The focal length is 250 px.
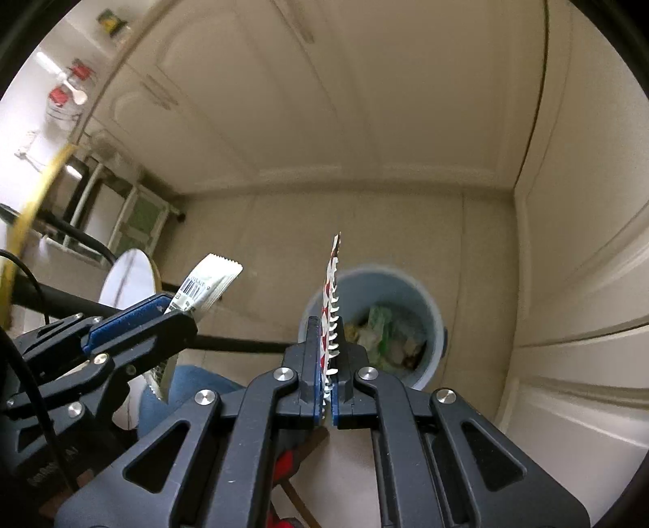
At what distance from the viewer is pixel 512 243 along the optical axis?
551 millimetres

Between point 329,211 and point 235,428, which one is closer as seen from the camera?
point 235,428

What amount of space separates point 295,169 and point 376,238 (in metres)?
0.320

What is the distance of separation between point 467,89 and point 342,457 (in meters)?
0.910

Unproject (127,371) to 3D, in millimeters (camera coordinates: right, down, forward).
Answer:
(-94, 53, 85)

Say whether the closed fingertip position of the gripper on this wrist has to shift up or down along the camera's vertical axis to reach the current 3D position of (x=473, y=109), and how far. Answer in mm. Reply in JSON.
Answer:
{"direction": "up", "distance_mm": 326}

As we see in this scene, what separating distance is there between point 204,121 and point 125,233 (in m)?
0.679

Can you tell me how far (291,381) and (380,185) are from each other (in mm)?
715

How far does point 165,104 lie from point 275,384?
72.8 centimetres

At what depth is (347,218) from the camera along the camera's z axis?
0.773 meters

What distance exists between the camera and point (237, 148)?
66.1 cm

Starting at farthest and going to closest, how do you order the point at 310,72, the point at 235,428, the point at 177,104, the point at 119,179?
the point at 119,179 > the point at 177,104 > the point at 310,72 > the point at 235,428

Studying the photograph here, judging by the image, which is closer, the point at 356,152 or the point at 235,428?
the point at 235,428

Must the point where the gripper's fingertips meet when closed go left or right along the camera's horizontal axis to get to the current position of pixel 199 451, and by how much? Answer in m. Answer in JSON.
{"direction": "left", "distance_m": 0.032}

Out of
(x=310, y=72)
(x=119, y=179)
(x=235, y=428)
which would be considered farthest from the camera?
(x=119, y=179)

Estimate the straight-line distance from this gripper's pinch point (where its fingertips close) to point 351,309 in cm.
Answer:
44.0

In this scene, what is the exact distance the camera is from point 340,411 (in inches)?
2.65

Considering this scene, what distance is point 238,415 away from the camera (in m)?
0.059

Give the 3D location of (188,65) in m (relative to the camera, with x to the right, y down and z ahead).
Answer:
(-0.285, -0.418, 0.352)

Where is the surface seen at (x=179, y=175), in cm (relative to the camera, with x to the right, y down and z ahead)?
(-58.5, -35.3, 86.7)

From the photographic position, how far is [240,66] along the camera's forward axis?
366 mm

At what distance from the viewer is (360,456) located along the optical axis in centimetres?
52.9

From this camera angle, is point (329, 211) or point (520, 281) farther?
point (329, 211)

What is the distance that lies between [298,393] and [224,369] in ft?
2.733

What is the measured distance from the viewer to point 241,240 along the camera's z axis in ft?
3.005

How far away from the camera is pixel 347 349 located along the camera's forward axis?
93 millimetres

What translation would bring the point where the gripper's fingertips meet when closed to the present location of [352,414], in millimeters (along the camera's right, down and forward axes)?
(8, 10, -64)
